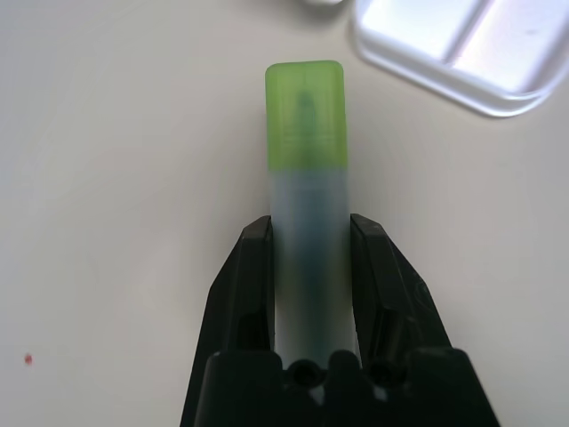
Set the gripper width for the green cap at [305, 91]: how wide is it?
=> 2.3cm.
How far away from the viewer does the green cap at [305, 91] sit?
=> 10.4cm.
